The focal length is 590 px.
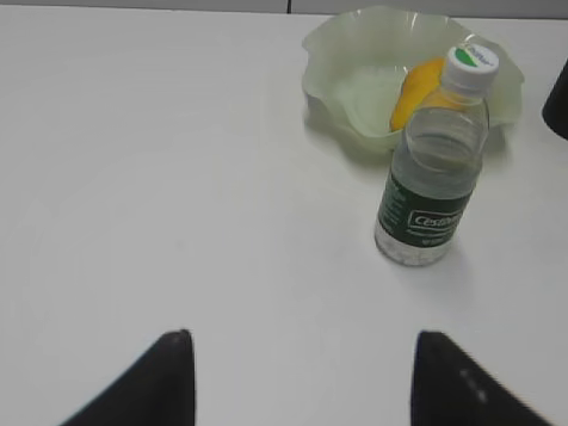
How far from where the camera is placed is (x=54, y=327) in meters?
0.392

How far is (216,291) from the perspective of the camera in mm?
422

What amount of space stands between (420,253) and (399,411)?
12.0 centimetres

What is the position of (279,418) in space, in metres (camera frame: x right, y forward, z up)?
(-0.003, 0.362, -0.126)

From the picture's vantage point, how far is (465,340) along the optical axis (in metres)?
0.412

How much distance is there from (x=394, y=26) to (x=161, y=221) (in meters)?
0.331

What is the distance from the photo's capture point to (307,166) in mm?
522

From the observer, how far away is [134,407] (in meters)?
0.087

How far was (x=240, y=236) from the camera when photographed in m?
0.459

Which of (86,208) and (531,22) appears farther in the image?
(531,22)

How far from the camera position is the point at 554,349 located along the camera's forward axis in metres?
0.414

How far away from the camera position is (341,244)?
18.23 inches

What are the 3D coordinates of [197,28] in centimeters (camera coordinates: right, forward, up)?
(-9.7, 66.6, 20.8)

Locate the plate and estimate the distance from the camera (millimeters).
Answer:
[343, 51], 597 millimeters

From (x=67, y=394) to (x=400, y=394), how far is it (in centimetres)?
20.9

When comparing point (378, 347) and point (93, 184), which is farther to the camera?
point (93, 184)

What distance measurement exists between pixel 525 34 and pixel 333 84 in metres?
0.297

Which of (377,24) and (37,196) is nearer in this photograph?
(37,196)
